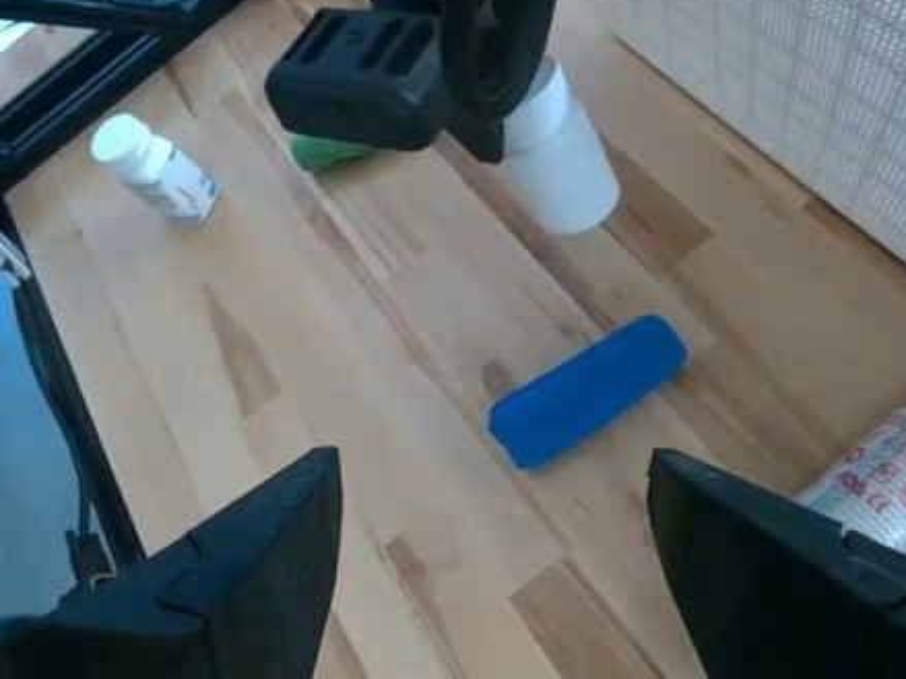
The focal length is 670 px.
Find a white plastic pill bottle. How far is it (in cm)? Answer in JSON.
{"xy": [147, 162], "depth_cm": 46.4}
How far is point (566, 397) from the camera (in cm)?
36.5
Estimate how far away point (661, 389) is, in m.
0.372
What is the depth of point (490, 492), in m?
0.381
